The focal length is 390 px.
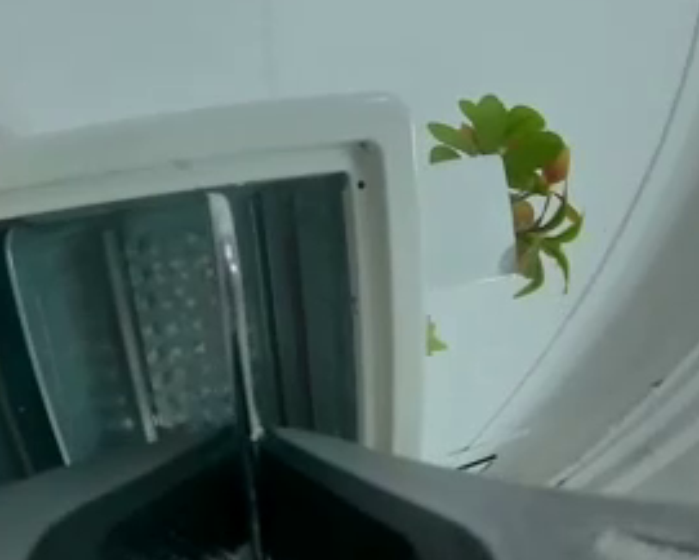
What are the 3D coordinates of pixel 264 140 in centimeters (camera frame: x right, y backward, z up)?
(-2.8, -12.6, 4.8)

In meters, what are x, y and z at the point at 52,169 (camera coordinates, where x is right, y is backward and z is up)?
(-0.099, -0.102, 0.037)

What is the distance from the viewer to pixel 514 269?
0.688 ft

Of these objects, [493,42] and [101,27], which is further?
[493,42]

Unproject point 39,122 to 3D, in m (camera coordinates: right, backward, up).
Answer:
(-0.422, -0.399, 0.219)

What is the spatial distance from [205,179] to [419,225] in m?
0.083

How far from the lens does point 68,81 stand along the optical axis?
389mm

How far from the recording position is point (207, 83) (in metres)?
0.481

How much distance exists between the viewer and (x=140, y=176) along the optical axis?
0.116m

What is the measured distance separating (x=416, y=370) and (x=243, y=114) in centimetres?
12.4

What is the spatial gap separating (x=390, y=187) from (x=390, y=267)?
3.1cm

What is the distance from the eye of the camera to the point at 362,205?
0.152 metres

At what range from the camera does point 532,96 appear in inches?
28.41

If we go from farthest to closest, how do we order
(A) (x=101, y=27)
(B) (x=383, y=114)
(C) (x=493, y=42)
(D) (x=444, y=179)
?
(C) (x=493, y=42)
(A) (x=101, y=27)
(D) (x=444, y=179)
(B) (x=383, y=114)

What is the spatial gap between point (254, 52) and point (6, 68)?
0.354 m

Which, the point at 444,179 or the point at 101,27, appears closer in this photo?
the point at 444,179

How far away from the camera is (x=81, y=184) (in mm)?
109

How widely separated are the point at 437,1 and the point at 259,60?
298 millimetres

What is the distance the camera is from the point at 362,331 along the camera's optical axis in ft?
0.549

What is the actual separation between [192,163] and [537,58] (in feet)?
2.559

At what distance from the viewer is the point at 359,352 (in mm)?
171

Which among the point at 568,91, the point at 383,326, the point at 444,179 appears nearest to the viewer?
the point at 383,326

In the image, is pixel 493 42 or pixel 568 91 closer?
pixel 493 42
